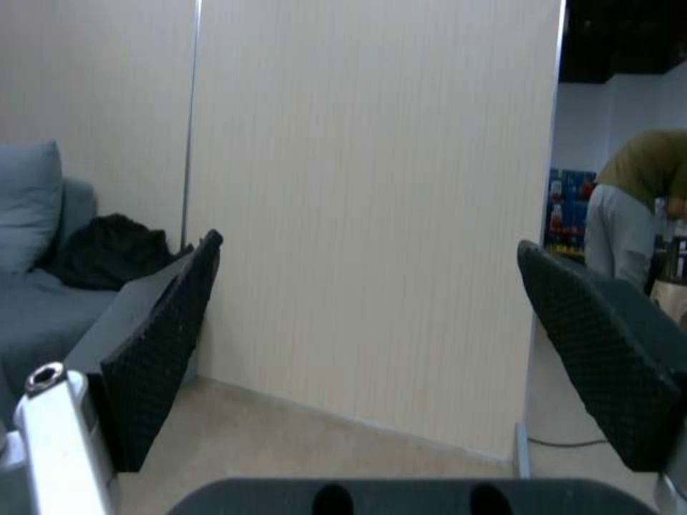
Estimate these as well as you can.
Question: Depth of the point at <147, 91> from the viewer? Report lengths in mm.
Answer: 1365 millimetres

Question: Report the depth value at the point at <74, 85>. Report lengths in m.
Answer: 1.439 metres

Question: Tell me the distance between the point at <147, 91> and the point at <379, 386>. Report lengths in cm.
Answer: 122.9 centimetres

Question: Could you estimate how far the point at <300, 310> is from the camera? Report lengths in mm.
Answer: 1274 millimetres

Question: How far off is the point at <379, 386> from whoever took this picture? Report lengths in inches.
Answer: 48.0 inches

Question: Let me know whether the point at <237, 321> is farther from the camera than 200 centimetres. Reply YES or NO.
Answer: NO

